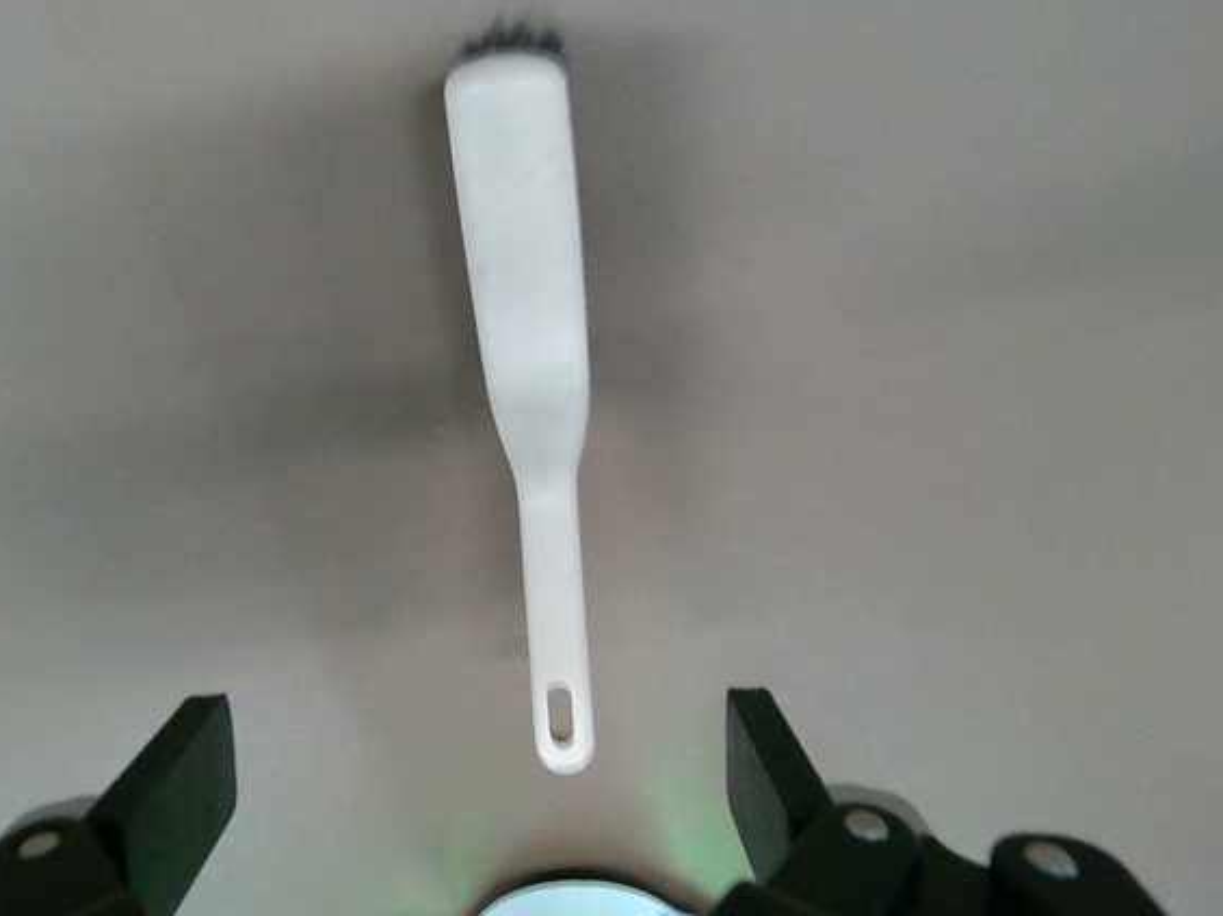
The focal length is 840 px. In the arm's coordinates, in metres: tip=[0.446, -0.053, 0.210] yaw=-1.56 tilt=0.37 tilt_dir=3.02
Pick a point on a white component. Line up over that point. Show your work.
White component: at (503, 98)
Going straight down, the gripper lands at: (521, 361)
Offset right in the image ≈ -0.004 m
Offset up in the image ≈ 0.091 m
Image right, in the arm's axes = (cos(yaw), sin(yaw)) = (cos(-1.56), sin(-1.56)) = (0.011, -1.000)
Image up, in the arm's axes = (-sin(yaw), cos(yaw)) = (1.000, 0.011)
Move = offset right × image right + offset up × image up = -0.004 × (0.011, -1.000) + 0.091 × (1.000, 0.011) = (0.091, 0.005) m
Target = tip + move = (0.446, -0.053) + (0.091, 0.005) = (0.537, -0.048) m
Distance to move = √(0.091² + 0.005²) = 0.091 m
Lined up before the move (within 0.02 m)? 0.091 ≥ 0.02, so no
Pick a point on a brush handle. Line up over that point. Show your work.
Brush handle: at (561, 694)
Going straight down, the gripper lands at: (521, 361)
Offset right in the image ≈ 0.015 m
Offset up in the image ≈ -0.157 m
Image right, in the arm's axes = (cos(yaw), sin(yaw)) = (cos(-1.56), sin(-1.56)) = (0.011, -1.000)
Image up, in the arm's axes = (-sin(yaw), cos(yaw)) = (1.000, 0.011)
Move = offset right × image right + offset up × image up = 0.015 × (0.011, -1.000) + (-0.157) × (1.000, 0.011) = (-0.157, -0.017) m
Target = tip + move = (0.446, -0.053) + (-0.157, -0.017) = (0.289, -0.070) m
Distance to move = √((-0.157)² + (-0.017)²) = 0.158 m
Lined up before the move (within 0.02 m)? 0.158 ≥ 0.02, so no
